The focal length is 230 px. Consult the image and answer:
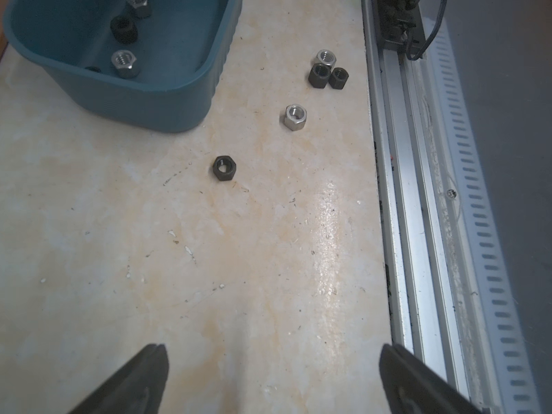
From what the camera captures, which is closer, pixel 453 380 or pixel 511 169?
pixel 453 380

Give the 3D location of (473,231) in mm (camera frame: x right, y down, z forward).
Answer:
(213, 25, 260)

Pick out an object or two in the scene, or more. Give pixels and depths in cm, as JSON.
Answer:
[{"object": "desktop", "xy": [107, 250], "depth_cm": 18.8}, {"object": "metal rail", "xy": [404, 214], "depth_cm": 25.1}, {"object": "silver nut", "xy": [295, 116], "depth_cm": 26.9}, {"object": "lone black nut", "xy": [225, 169], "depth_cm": 23.2}]

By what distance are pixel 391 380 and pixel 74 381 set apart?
21.0cm

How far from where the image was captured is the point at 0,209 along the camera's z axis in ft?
0.603

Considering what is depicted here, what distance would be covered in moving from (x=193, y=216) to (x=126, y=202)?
0.060 m

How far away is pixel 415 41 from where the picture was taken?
335 millimetres

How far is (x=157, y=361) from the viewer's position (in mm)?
81

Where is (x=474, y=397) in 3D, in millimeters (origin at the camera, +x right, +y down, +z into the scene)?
(171, 154, 199)

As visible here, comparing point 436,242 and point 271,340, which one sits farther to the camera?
point 436,242

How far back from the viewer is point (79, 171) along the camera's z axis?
206 mm

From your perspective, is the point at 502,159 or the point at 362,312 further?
the point at 502,159

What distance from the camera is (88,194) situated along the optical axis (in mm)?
201

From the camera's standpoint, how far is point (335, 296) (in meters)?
0.210

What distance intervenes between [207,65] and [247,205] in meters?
0.115

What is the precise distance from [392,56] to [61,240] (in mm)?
426

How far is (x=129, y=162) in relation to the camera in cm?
21.8

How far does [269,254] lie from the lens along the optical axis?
21.2cm
